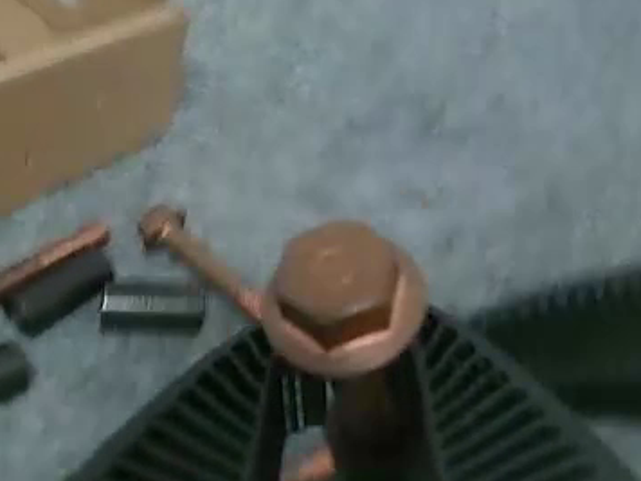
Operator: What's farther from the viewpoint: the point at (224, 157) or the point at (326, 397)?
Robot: The point at (224, 157).
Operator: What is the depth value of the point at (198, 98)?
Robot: About 15.3 inches.
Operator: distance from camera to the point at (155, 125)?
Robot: About 14.0 inches.
